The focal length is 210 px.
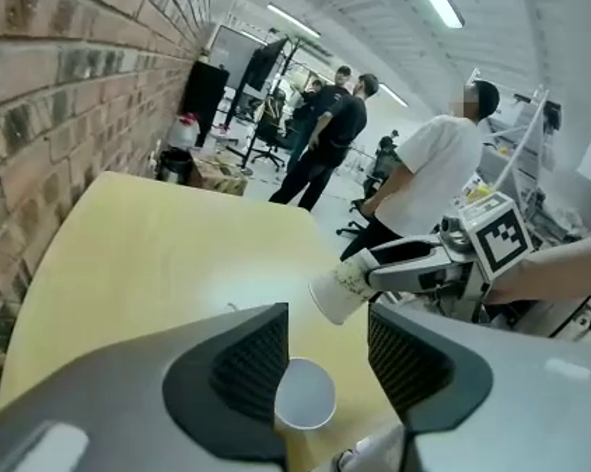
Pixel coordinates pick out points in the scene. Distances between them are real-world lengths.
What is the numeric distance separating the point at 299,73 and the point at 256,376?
16.306ft

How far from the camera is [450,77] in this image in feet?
7.945

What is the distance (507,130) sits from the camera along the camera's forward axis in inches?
35.10

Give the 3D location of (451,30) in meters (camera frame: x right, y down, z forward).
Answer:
(1.911, -2.563, 1.441)

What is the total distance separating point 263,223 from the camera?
0.566 metres

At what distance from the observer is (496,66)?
1475mm

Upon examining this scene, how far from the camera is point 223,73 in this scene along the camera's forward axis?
6.156 feet

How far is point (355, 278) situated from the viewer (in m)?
0.243

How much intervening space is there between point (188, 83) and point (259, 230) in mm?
2294

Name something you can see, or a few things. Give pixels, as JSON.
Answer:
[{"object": "upright cup", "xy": [306, 395]}]

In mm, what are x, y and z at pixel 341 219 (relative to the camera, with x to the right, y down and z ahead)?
(589, -214, 2697)

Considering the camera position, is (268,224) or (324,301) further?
(268,224)

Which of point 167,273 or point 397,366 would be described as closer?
point 397,366

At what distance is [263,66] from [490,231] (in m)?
2.762

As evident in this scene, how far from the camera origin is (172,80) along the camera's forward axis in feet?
3.410

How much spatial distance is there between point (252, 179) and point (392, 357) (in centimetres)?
260.3

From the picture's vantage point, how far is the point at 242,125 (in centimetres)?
345.9
